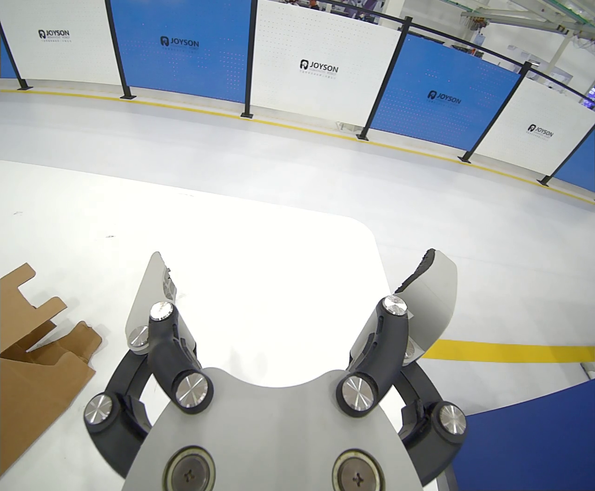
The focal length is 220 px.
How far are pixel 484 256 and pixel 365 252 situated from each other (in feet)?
5.495

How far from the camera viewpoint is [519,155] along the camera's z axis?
2444mm

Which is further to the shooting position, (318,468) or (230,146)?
(230,146)

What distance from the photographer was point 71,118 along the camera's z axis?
1.926 meters

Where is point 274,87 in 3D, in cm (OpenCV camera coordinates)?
(-9.7, -161.7, 224.4)

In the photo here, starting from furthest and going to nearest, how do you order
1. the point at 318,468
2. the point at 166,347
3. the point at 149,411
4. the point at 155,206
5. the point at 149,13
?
the point at 149,13
the point at 155,206
the point at 149,411
the point at 166,347
the point at 318,468

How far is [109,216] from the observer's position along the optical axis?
1.198 ft

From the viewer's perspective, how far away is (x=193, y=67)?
217.4 cm

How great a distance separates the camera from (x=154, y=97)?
240.6 centimetres

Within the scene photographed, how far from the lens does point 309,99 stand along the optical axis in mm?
2298

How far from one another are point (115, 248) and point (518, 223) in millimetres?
2802

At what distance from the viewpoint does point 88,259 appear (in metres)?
0.308

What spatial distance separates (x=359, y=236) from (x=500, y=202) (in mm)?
2605

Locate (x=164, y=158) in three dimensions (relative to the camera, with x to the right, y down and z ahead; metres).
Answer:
(-0.901, -0.645, 1.679)

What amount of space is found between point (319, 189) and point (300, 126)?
4.021ft

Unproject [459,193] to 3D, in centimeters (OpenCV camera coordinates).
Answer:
(168.2, -48.7, 202.1)

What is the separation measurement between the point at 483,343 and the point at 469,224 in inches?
41.03

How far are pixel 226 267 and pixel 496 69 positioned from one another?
324.3 cm

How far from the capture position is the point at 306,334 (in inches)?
10.95

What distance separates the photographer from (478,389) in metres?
0.909

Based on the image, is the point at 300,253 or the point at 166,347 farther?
the point at 300,253

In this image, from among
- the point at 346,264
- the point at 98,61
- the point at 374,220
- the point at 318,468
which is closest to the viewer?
the point at 318,468

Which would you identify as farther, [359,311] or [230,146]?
[230,146]
